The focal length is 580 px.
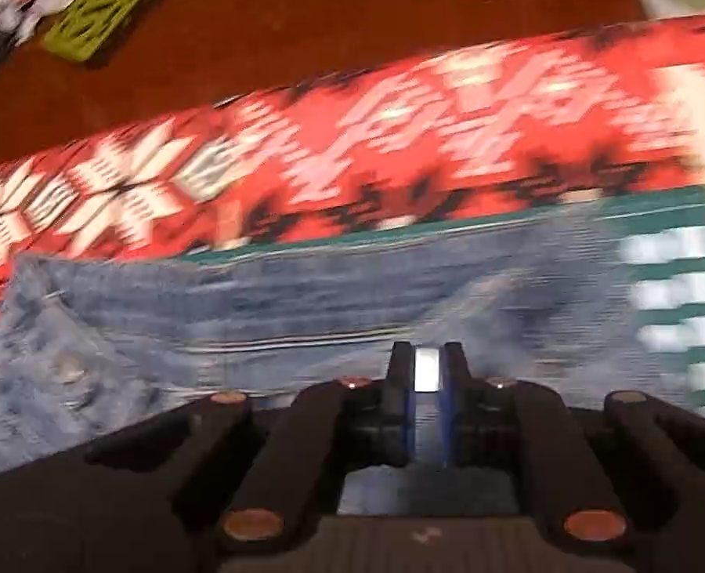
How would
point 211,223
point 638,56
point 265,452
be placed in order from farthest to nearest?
point 211,223 > point 638,56 > point 265,452

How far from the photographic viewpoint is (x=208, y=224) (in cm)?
28.8

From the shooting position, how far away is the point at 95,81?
125.2 centimetres

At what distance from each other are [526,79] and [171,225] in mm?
194

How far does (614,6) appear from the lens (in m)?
0.84

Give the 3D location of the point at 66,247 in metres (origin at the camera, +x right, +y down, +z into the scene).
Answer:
(-0.173, -0.019, 0.320)

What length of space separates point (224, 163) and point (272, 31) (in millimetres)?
916

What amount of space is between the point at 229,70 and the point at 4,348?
925 millimetres

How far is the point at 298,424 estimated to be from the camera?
0.08 m

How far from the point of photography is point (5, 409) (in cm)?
27.8

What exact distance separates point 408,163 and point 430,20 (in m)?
0.83

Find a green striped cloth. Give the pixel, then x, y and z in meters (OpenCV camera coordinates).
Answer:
(684, 301), at (0.123, 0.008, 0.193)

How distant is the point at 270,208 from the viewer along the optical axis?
27.8 centimetres

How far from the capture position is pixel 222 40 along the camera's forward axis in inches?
44.72

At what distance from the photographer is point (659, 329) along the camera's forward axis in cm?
18.9

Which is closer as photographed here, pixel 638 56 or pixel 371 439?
pixel 371 439

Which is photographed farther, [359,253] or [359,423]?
[359,253]

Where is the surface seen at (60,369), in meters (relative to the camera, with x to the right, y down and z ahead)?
(-0.150, 0.046, 0.270)
